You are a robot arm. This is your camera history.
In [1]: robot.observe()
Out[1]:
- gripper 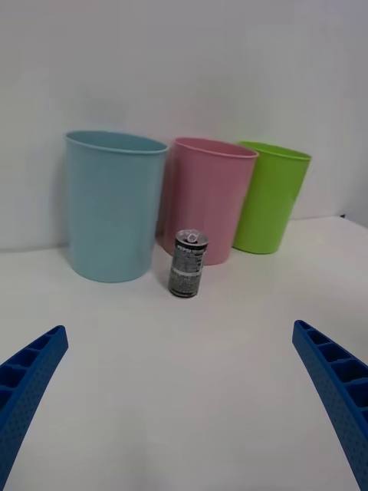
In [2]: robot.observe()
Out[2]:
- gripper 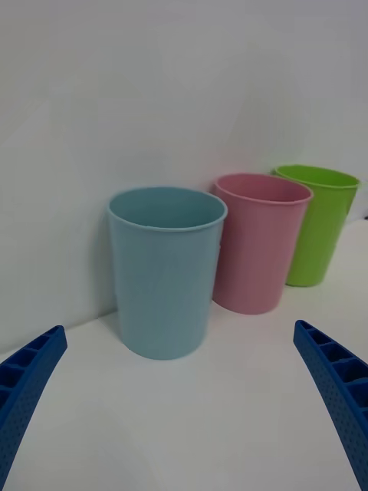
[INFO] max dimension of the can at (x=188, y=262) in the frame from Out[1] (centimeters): 11.3
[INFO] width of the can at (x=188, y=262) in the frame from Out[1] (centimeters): 4.9
